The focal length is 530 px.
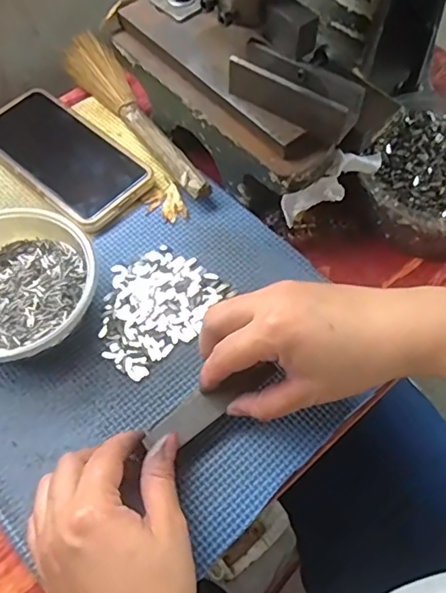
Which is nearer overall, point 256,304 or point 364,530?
point 256,304

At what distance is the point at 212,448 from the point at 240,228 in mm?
178

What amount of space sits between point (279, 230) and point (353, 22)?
0.559ft

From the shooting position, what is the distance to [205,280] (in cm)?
40.1

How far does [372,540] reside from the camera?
0.45 metres

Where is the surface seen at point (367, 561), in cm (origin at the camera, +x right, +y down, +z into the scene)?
(12.4, 22.6, 44.6)

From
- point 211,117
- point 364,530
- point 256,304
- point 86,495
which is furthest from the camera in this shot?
point 364,530

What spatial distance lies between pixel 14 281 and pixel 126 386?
110 millimetres

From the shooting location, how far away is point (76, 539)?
0.26 meters

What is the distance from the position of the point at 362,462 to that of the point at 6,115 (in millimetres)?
436

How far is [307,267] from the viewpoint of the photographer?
40.9 cm

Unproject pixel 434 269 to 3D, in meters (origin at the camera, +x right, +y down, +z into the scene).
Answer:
(0.168, -0.021, 0.421)

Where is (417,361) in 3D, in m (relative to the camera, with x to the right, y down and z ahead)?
(0.107, 0.036, 0.292)

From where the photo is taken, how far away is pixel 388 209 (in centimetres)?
40.5

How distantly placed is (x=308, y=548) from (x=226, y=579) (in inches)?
21.62

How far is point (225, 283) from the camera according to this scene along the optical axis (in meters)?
0.40

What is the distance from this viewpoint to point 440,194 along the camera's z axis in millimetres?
409

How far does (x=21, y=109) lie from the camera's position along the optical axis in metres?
0.48

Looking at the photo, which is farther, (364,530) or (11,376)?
(364,530)

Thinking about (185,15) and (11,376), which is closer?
(11,376)

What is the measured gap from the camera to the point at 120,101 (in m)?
0.49

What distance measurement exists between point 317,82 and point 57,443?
0.973 ft

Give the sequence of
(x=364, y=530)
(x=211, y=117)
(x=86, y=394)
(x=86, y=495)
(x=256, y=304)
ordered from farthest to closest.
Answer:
(x=364, y=530)
(x=211, y=117)
(x=86, y=394)
(x=256, y=304)
(x=86, y=495)
